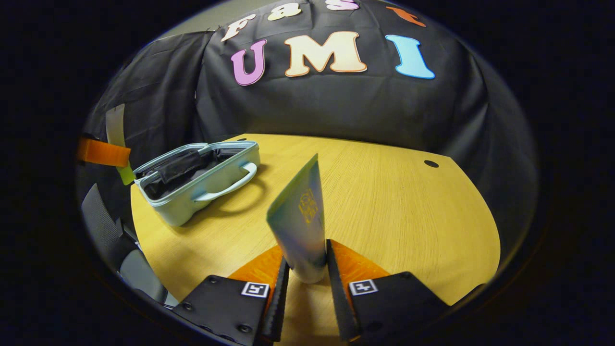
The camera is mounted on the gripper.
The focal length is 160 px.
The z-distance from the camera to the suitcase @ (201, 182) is 10.1 in.
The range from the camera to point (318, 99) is 23.5 in.
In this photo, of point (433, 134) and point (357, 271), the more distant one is point (433, 134).
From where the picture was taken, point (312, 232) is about 3.8 in away.
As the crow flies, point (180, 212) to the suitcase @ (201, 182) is 3.3 in.
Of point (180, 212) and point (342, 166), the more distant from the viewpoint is point (342, 166).
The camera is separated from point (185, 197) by 8.9 in.
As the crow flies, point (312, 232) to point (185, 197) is 10.6 in.
